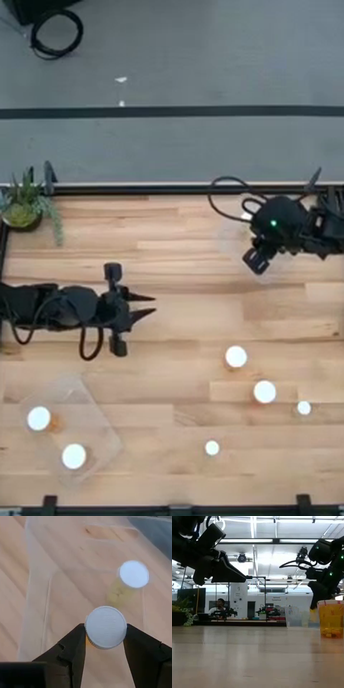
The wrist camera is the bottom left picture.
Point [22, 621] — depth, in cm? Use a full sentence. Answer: From where the picture was taken, point [22, 621] is about 17.6 centimetres away.
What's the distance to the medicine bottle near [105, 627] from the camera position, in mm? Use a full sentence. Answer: The medicine bottle near [105, 627] sits 88 millimetres from the camera.
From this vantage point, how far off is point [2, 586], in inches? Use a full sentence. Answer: Seen from the camera, point [2, 586] lies at a depth of 7.4 inches.
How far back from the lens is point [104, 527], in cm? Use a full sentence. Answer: The estimated depth of point [104, 527] from the camera is 22.5 centimetres.
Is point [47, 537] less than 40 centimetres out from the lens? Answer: yes
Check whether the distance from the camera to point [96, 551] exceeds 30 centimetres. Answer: no
